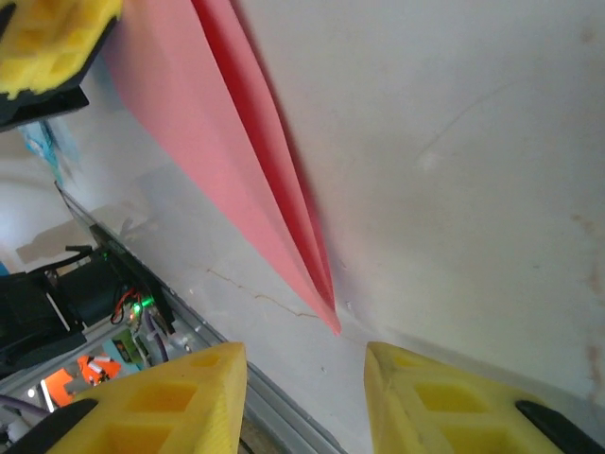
teleop check: sideways distance from claw to the paper plane at x=237, y=161?
0.8 inches left
How far from the camera would you say the paper plane at x=237, y=161 is?
Roughly 4.6 inches
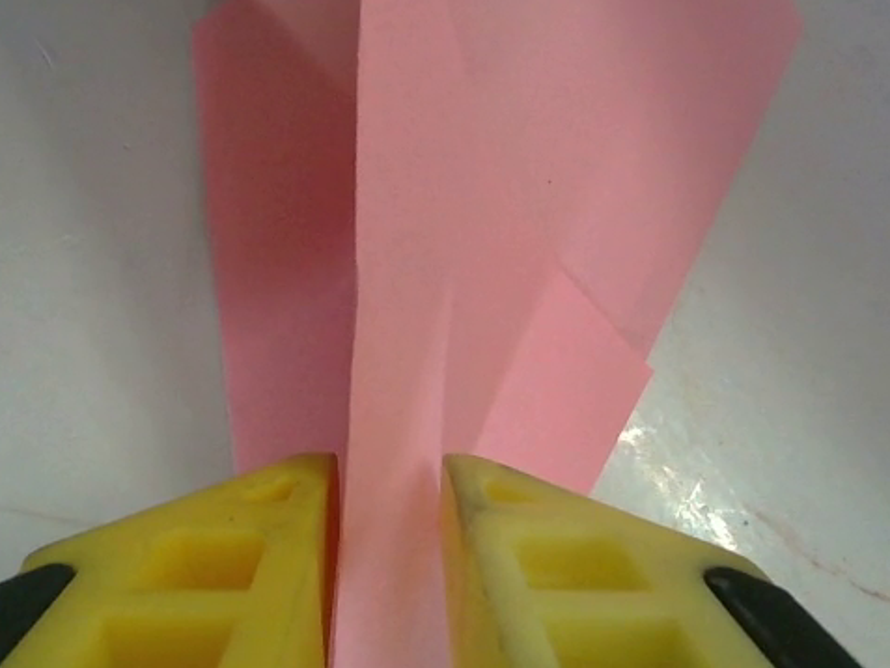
teleop check: sideways distance from claw to the sheet at x=536, y=116?
1.1 inches right
How far from the camera would you say the sheet at x=536, y=116 is?
Roughly 5.4 inches
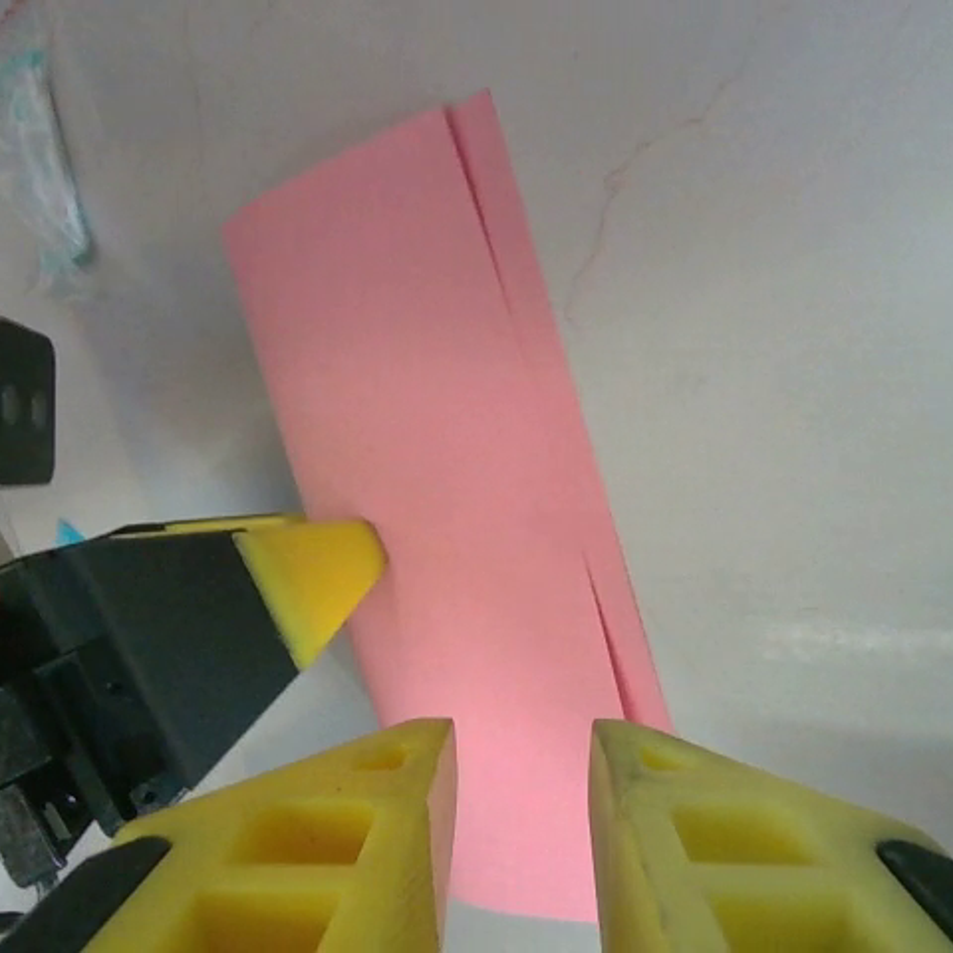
teleop check: sideways distance from claw to the paper at x=437, y=537?
0.9 inches left
How far from the camera would you say the paper at x=437, y=537 is?
Roughly 8.7 inches
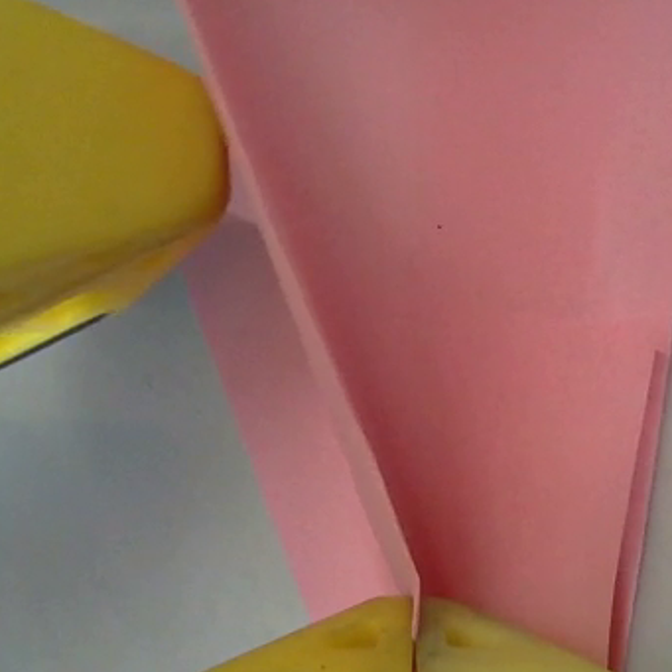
teleop check: sideways distance from claw to the folded pink paper at x=507, y=184?
0.4 inches right
How far from the camera would you say the folded pink paper at x=507, y=184 is?
Roughly 3.8 inches
